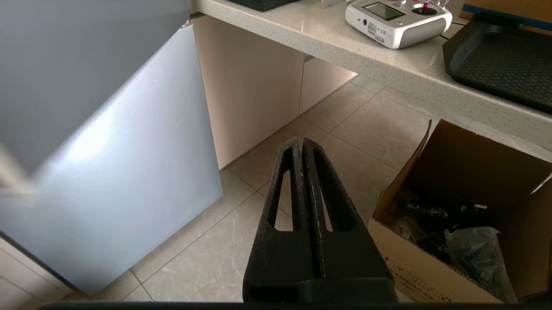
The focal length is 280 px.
farther target (the spot at (235, 180), the spot at (156, 149)): spot at (235, 180)
foreground pick, the spot at (58, 251) vs the spot at (190, 215): spot at (58, 251)
camera range to the spot at (521, 169) (inches): 40
the spot at (465, 41) z distance from camera (inches): 20
the spot at (227, 209) depth (from camera) (inches): 48
